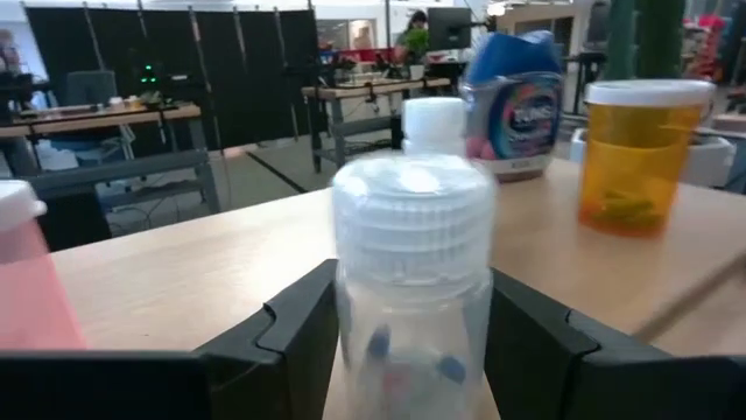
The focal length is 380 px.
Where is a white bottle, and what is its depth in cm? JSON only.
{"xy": [413, 202], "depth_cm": 7.4}
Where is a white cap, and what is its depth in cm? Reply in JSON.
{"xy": [21, 208], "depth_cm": 8.6}
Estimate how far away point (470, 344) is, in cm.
8.8
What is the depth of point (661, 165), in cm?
16.4
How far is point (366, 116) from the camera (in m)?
3.468
